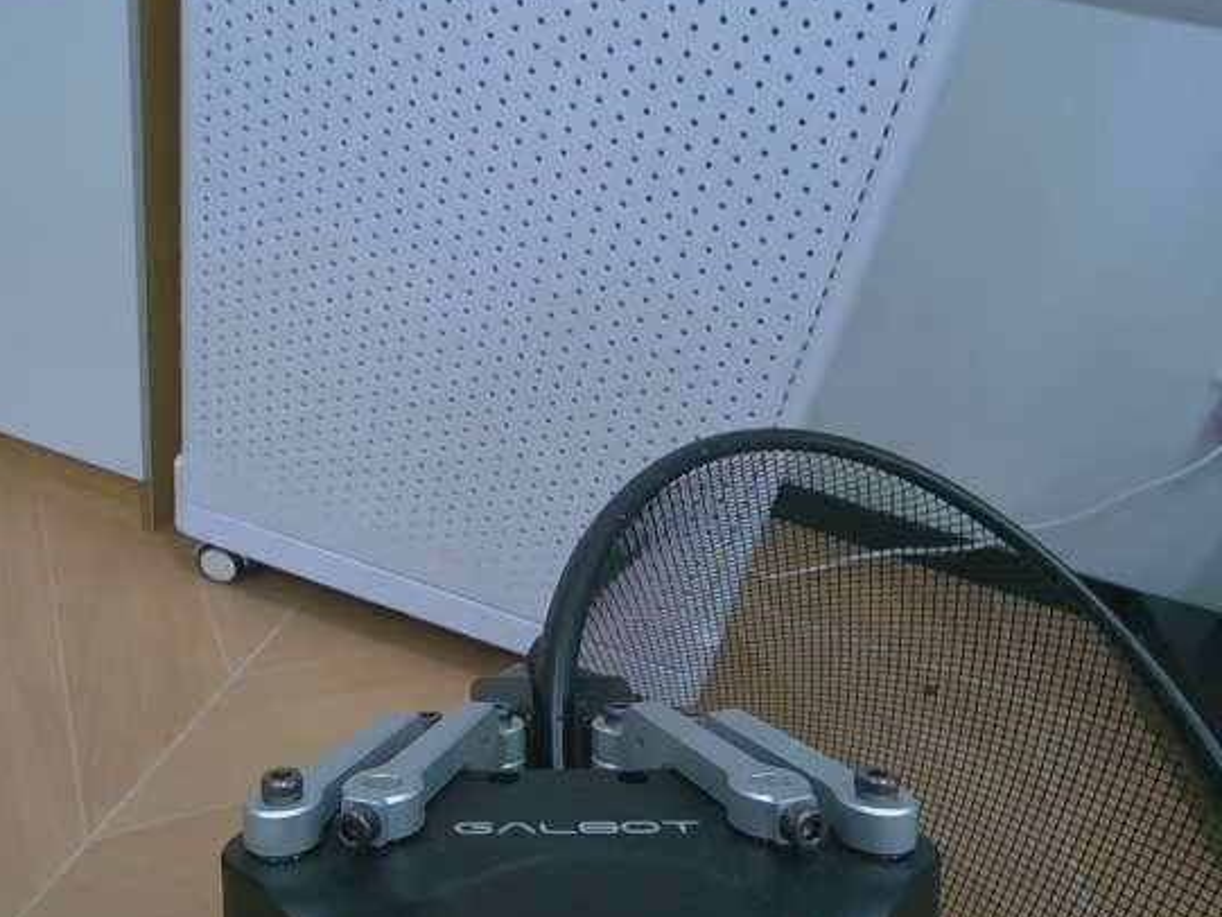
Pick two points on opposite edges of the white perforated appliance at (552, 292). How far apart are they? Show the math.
True span ~ 55.9 cm
Opposite edges: (184, 292), (850, 292)
Span in pixels = 850 - 184 = 666 px
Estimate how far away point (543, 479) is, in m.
0.77
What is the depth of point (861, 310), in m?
1.13
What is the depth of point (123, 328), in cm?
87.3
